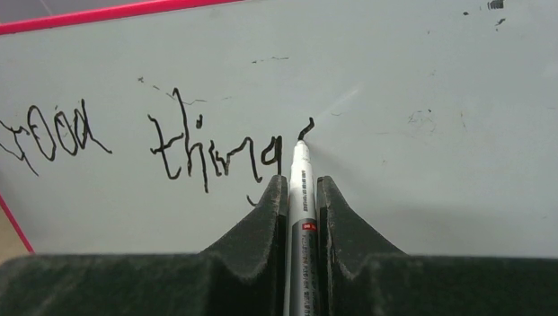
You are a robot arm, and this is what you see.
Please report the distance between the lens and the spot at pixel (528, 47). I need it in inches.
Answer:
5.7 in
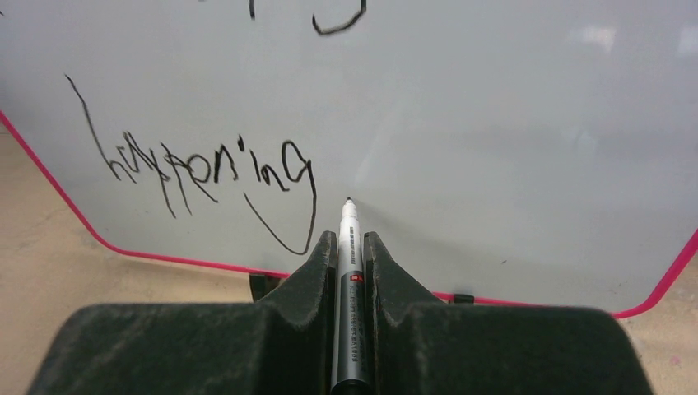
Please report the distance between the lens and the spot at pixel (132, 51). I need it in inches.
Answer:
7.2 in
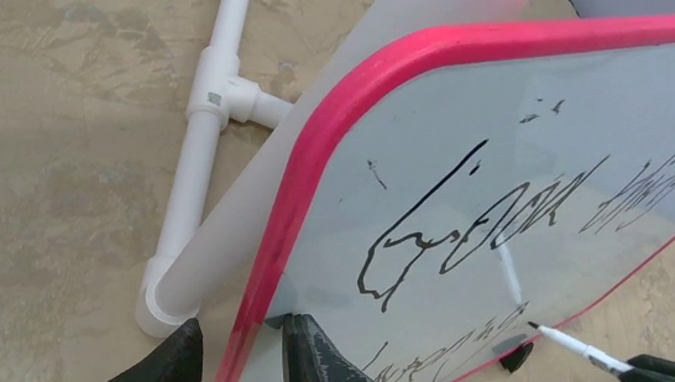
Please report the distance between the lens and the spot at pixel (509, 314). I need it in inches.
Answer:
12.2 in
